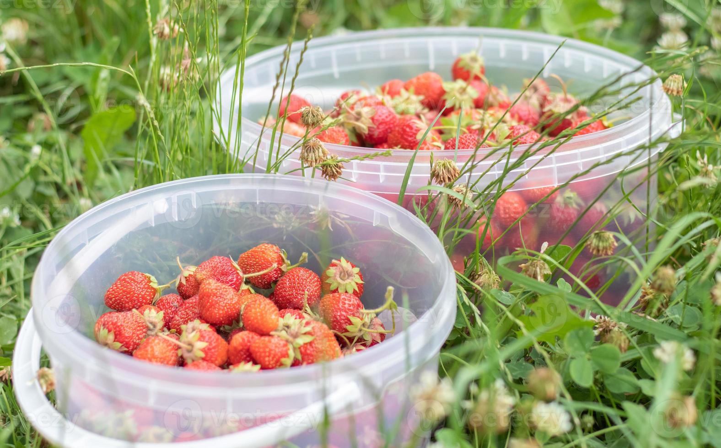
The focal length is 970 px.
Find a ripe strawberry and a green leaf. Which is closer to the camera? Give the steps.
Ripe strawberry: pixel (132, 291), depth ~ 48.4 cm
Green leaf: pixel (104, 137), depth ~ 64.8 cm
Depths: 48.4 < 64.8
Answer: ripe strawberry
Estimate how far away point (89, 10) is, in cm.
78.0
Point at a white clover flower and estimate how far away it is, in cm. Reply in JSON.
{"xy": [433, 397], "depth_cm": 37.0}
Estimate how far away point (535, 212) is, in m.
0.53
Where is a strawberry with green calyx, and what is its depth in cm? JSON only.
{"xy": [266, 264], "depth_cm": 50.6}
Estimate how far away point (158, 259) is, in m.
0.52
